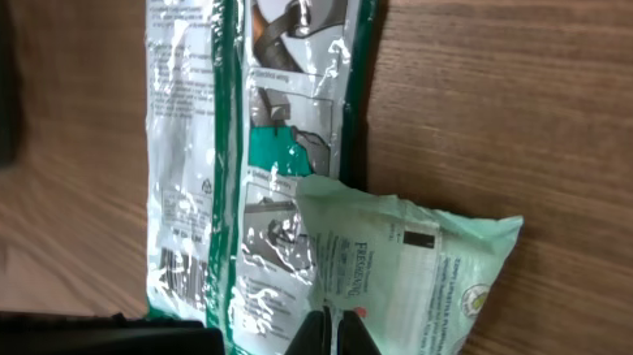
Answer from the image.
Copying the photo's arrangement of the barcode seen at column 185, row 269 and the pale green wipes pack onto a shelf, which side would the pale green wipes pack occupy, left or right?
right

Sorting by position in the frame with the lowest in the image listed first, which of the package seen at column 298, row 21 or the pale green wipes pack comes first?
the pale green wipes pack

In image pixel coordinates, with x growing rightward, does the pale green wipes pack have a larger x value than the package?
yes

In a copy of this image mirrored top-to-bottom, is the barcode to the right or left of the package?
left

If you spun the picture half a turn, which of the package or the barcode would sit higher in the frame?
the barcode

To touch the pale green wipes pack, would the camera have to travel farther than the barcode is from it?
no

